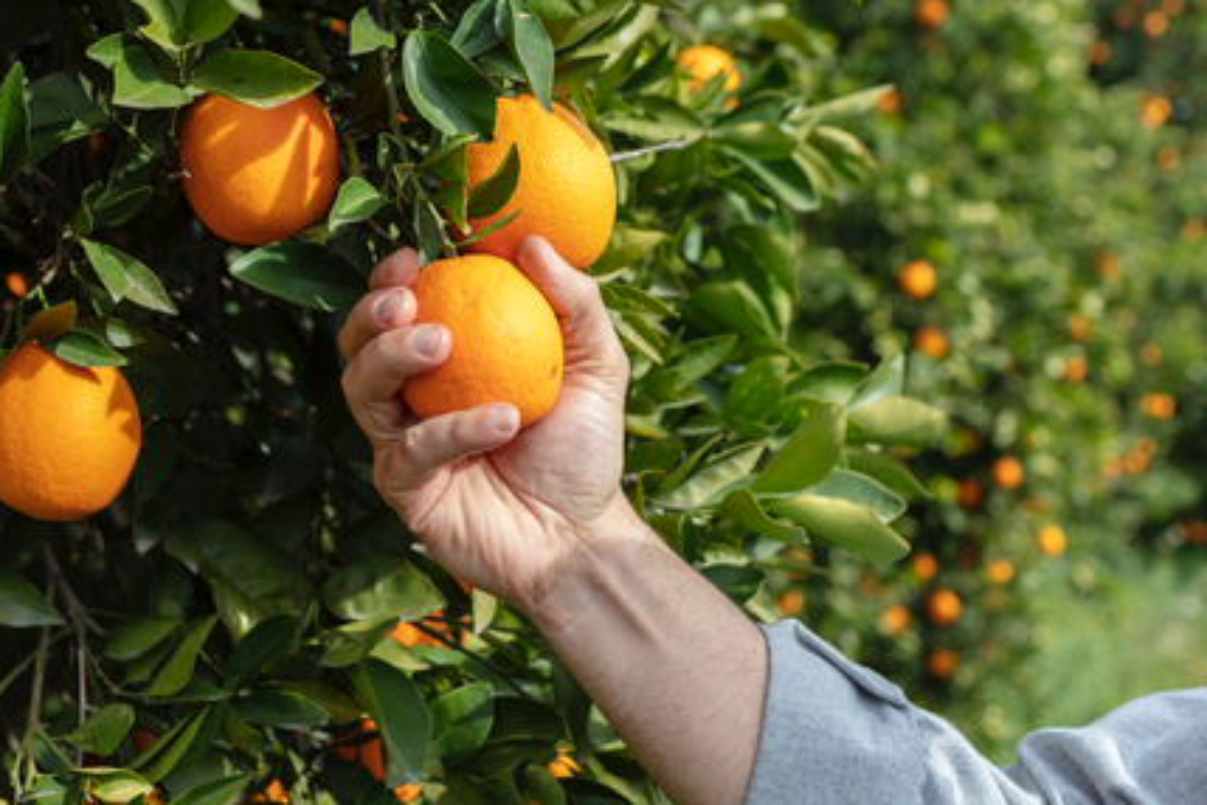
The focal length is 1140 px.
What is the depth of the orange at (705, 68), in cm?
127.2
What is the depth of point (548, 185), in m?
0.769
